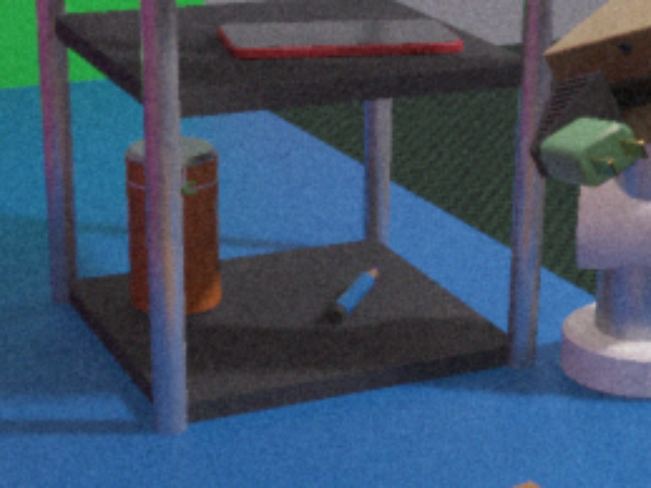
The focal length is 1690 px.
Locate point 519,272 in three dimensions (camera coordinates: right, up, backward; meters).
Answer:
(0.135, -0.020, -1.177)

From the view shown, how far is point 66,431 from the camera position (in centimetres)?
110.6

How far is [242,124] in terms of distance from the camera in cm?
180.3

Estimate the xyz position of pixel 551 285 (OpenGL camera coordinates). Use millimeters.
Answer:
(183, -33, -1359)

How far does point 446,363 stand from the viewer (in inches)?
46.61

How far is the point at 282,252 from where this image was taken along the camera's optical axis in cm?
138.4

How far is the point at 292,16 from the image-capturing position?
1.26m

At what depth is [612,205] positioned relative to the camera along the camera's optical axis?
1.12 meters

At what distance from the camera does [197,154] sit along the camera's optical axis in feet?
3.99

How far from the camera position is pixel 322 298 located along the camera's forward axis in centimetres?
128.9

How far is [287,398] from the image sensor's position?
1.14m
